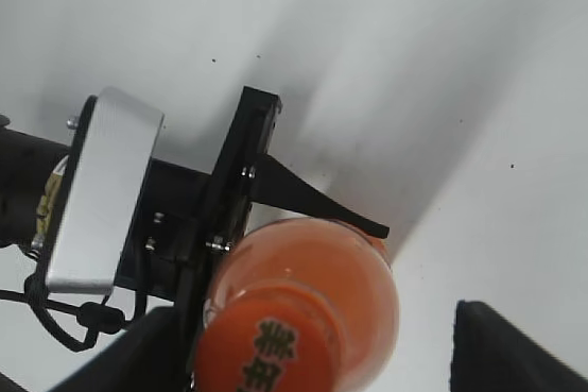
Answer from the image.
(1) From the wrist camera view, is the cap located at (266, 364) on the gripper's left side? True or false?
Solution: True
